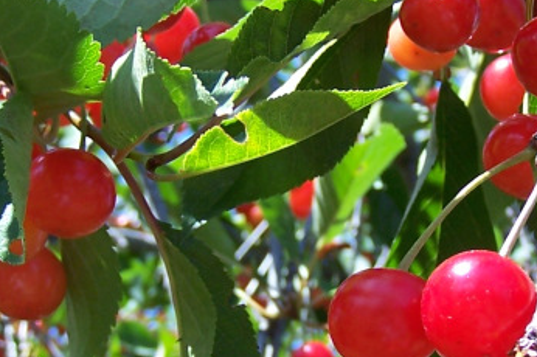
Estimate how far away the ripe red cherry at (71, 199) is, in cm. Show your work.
Edge pixels: (71, 148), (71, 239)
Real size ≈ 2.1 cm
Size in pixels = 239 - 148 = 91 px
Focal length ≈ 1530 px
Distance = focal length * real size / size in pixels = 1530 * 2.1 / 91 = 35.3 cm
